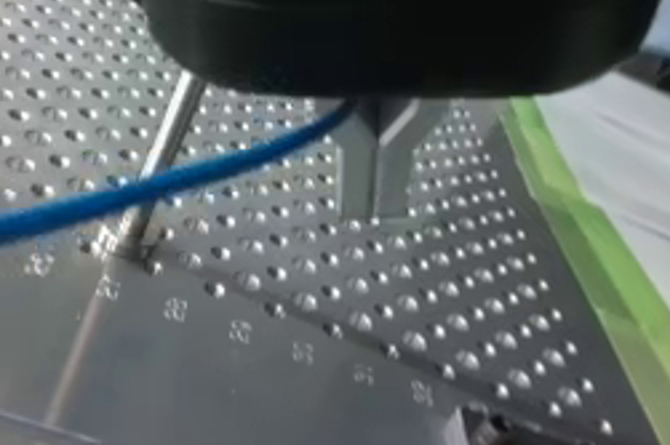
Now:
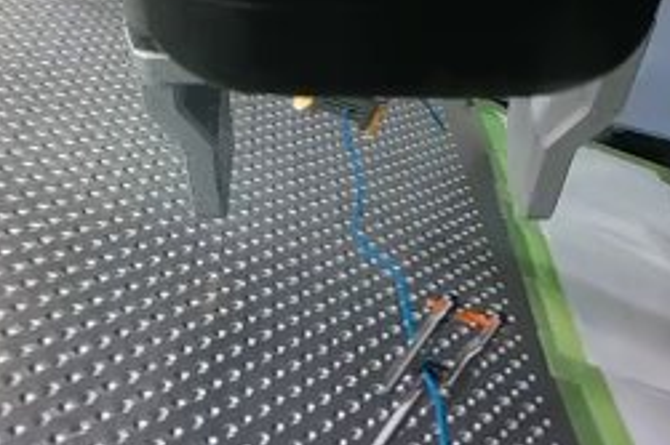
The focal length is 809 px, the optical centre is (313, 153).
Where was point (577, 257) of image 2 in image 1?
[576, 130]
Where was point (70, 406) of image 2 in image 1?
out of view
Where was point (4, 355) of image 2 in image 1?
out of view
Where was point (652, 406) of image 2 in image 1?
out of view
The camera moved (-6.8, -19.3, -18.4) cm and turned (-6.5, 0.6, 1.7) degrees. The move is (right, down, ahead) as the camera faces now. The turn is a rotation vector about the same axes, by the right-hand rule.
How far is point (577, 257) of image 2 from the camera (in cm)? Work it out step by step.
Match in image 1: (576, 130)
Lens distortion: small
Corrected for the turn = (576, 130) rotated by (6.5, -0.6, -1.7) degrees = (567, 30)
Parallax in y = 30 - 257 = -227 px
Pixels from centre = 30 - 153 = -123 px
Depth = (focal length × move down - pixels from centre × move ahead) / parallax = (809 × (-19.3) - (-123) × (-18.4)) / (-227) = (-15613.7 - 2263.2) / (-227) = -17876.9 / (-227) = 78.8 cm
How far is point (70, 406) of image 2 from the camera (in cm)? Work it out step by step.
Match in image 1: out of view, so can't triangulate
Depth by eye ≈ 43.0 cm
